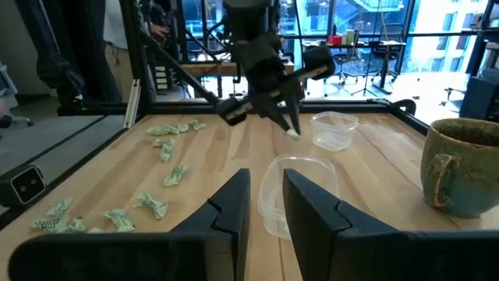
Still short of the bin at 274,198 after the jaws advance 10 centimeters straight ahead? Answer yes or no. Yes
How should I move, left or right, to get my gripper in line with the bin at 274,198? Aligning the TCP with the bin at 274,198 requires a shift to the right.
